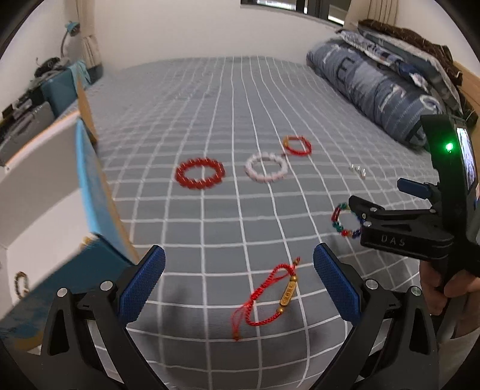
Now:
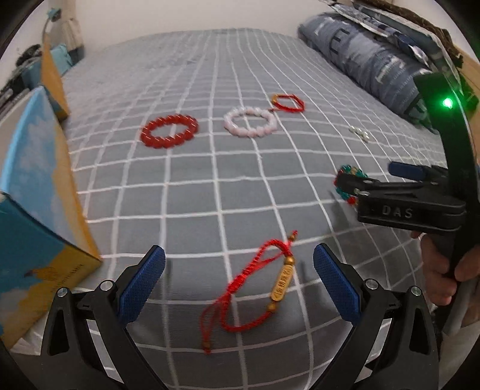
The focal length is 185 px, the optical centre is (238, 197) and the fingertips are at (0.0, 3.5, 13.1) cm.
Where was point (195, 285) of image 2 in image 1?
[228, 295]
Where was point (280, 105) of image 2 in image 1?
[291, 148]
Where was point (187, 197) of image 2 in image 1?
[219, 231]
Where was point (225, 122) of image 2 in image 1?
[246, 167]
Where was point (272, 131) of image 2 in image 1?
[283, 176]
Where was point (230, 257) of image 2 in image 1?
[252, 276]
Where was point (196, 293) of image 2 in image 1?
[229, 300]
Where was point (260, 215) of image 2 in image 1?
[273, 246]
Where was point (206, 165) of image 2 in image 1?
[233, 206]
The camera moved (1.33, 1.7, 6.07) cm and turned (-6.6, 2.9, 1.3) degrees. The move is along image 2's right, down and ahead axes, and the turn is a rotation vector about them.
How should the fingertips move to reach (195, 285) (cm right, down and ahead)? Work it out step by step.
Same point in image 1: (228, 295)
Lens distortion: too large to triangulate
Depth ≈ 11.9 cm
Right of the camera ≈ -3.1 cm
Down from the camera ≈ 6.4 cm
Offset = (right, down, depth) − fingertips = (-3.1, 6.4, 11.9) − (0.0, 3.5, 13.1) = (-3.1, 2.9, -1.2) cm
Is that point where the fingertips would close? no
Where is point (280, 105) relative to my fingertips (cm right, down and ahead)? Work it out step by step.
Same point in image 1: (291, 148)
Lens distortion: too large to triangulate
Depth ≈ 27.4 cm
Right of the camera ≈ 7.0 cm
Down from the camera ≈ -15.2 cm
Offset = (right, down, depth) − fingertips = (7.0, -15.2, 27.4) − (0.0, 3.5, 13.1) = (7.0, -18.7, 14.3) cm
Is that point where the fingertips would close? no
